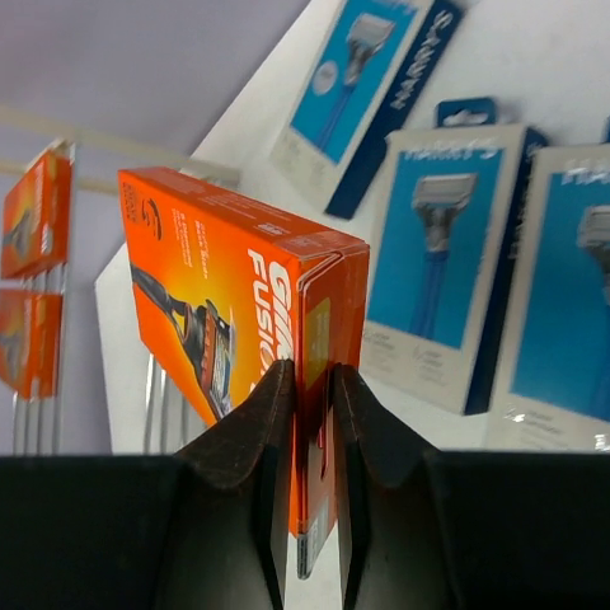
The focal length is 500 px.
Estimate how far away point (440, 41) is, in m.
0.386
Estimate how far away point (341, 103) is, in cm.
43.0
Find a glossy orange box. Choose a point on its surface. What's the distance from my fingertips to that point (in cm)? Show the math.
Where the fingertips would meet: at (306, 366), depth ≈ 14.9 cm
Glossy orange box: at (27, 317), depth ≈ 46.3 cm
Ahead = object depth - fingertip depth = 46.3 - 14.9 = 31.4 cm
Right of the fingertips ≈ -26.6 cm
Down from the fingertips ≈ -0.6 cm
Straight-line distance = √(ahead² + right² + down²) = √(31.4² + (-26.6)² + (-0.6)²) = 41.2 cm
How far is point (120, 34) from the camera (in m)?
0.517
